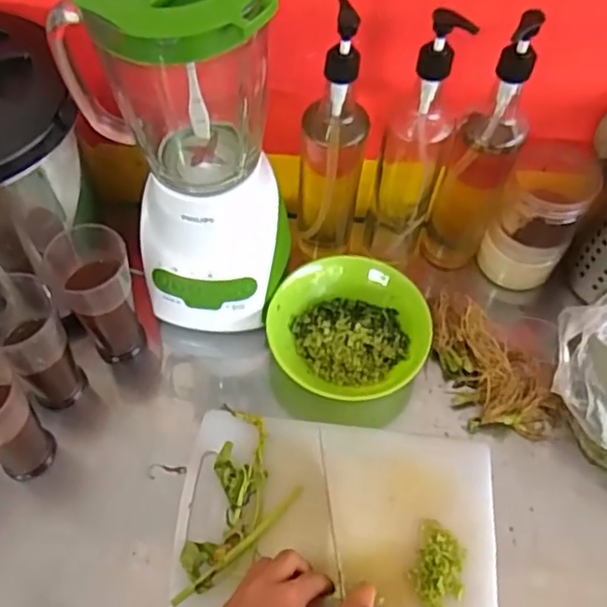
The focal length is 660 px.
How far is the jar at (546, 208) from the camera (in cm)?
74.1
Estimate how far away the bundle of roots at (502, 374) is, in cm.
71.1
